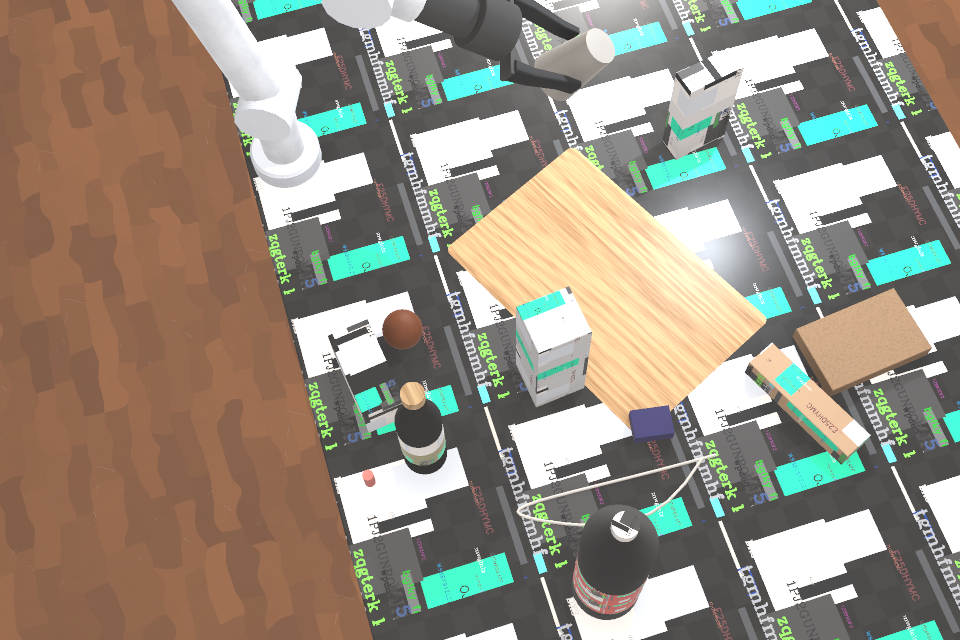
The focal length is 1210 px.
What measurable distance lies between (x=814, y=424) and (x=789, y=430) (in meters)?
0.045

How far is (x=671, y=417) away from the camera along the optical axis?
1.640 meters

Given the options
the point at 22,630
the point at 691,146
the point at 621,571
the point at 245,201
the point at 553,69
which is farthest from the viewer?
the point at 245,201

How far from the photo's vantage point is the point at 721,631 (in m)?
1.544

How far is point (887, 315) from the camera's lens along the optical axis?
1690 millimetres

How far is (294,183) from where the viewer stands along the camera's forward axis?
5.968 feet

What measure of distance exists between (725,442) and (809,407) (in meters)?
0.121

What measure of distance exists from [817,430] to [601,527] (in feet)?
1.440

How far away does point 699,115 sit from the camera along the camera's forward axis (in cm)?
174.4

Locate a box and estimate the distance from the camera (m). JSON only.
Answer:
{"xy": [807, 403], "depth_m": 1.629}

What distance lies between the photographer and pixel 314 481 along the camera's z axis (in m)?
2.428

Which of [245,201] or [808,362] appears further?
[245,201]

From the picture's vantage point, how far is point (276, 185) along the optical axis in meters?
1.823

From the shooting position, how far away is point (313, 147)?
1.818 m

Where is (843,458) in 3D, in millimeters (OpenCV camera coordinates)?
(485, 185, 1611)

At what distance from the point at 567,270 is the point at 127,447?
1154mm

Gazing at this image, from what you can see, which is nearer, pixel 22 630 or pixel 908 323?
pixel 908 323

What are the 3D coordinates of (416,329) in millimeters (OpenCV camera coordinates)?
(-88, 13, 1679)
